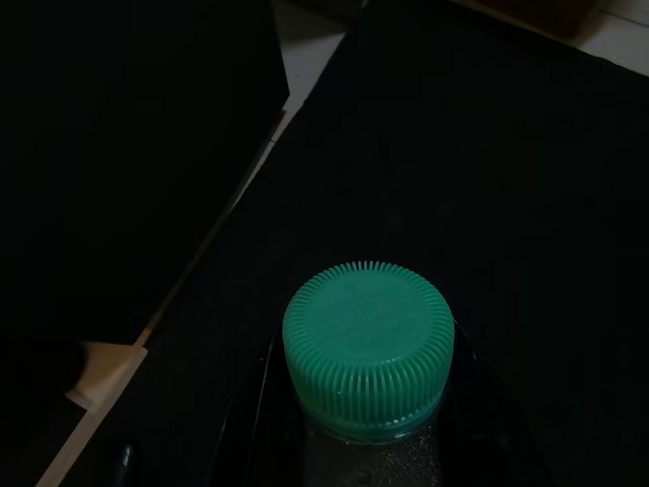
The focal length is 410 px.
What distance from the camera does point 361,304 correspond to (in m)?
0.07

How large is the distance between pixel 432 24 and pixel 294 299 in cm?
95.9

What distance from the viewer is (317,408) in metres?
0.07

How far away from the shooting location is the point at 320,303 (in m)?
0.08

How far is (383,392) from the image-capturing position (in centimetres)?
6.4

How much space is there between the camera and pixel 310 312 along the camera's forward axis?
0.08 metres

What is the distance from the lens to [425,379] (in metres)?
0.07

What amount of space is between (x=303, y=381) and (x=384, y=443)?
1.7cm

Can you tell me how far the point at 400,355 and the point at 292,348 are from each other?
18mm

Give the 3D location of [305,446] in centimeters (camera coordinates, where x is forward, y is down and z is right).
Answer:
(7.4, 3.8, -0.3)

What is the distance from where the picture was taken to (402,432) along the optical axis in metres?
0.07

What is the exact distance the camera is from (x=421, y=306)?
0.07 meters

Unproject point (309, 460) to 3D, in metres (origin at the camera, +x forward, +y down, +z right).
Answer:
(0.075, 0.040, -0.003)
